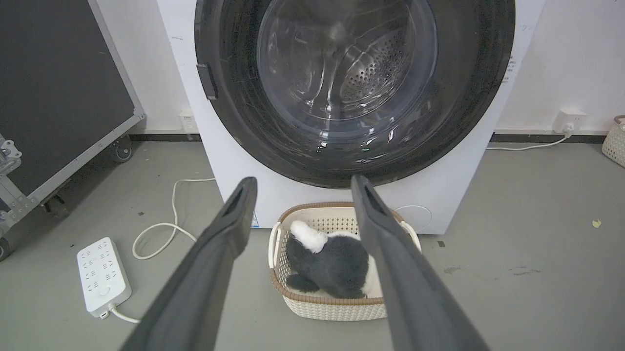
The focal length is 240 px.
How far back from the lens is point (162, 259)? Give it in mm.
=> ~667 millimetres.
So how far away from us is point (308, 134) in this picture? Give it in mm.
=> ~508 millimetres.
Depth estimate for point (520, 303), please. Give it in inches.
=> ~20.7 inches.
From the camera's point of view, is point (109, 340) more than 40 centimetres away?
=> Yes.
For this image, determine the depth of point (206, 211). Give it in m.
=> ~0.807 metres.
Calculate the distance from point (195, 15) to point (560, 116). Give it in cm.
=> ~135.0 centimetres.
